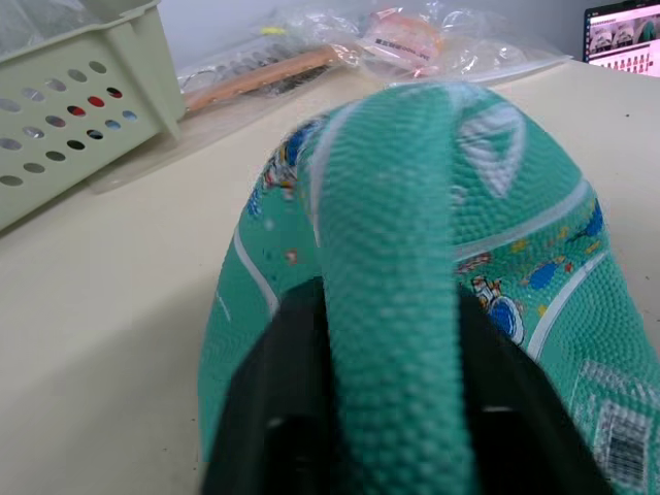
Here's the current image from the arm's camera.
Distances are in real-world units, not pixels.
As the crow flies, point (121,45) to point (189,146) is 10.3 cm.
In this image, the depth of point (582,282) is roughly 13.5 cm.
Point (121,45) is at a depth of 32.0 cm.
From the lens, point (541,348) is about 12.4 cm away.
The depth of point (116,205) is 33.6 cm.
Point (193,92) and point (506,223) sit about 44.6 cm from each other.
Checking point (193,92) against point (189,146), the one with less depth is point (189,146).
